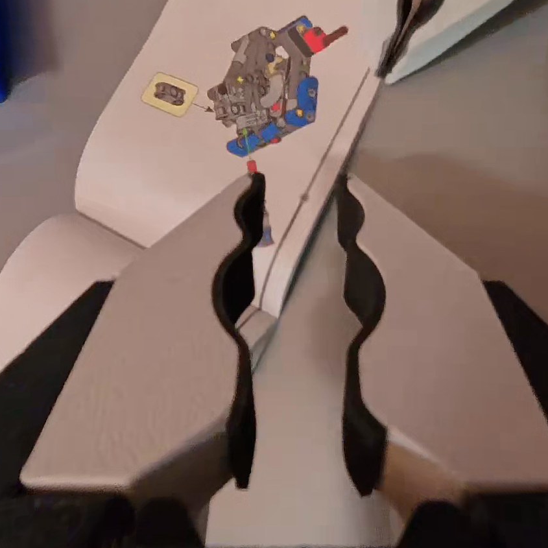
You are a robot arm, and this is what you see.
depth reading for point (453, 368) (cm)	7.9
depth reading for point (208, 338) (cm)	8.6
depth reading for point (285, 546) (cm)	19.5
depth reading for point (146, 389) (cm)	7.8
